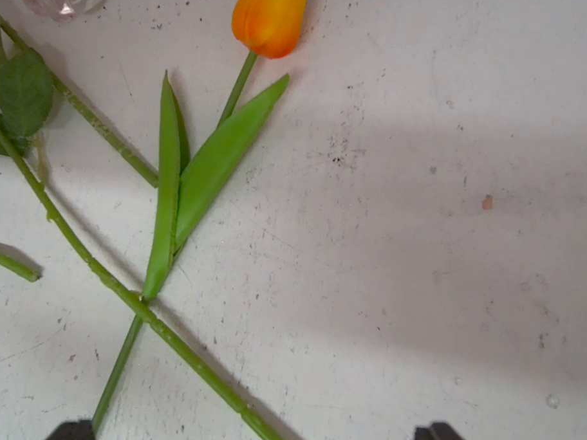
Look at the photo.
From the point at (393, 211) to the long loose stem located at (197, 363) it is 116 millimetres.
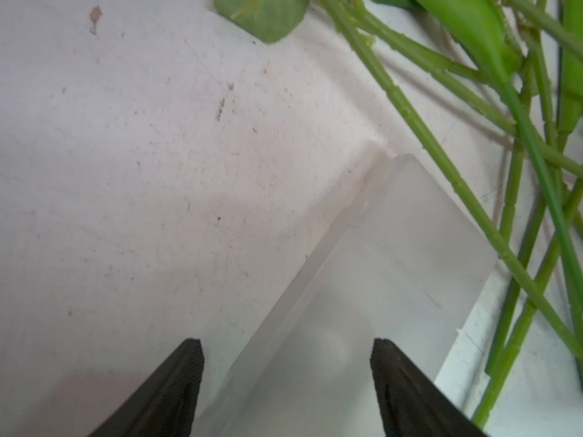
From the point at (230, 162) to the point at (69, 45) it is 70 millimetres.
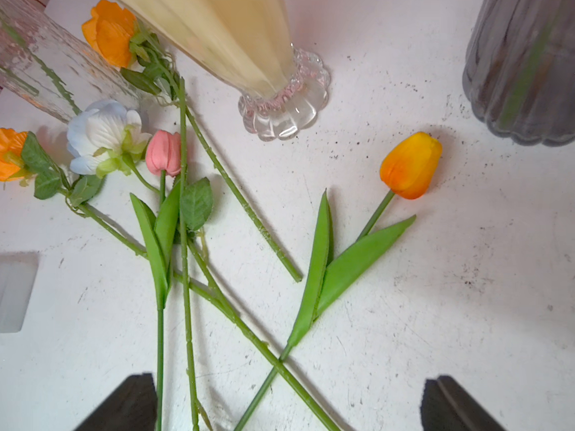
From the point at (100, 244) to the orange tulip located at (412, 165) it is 328 millimetres.
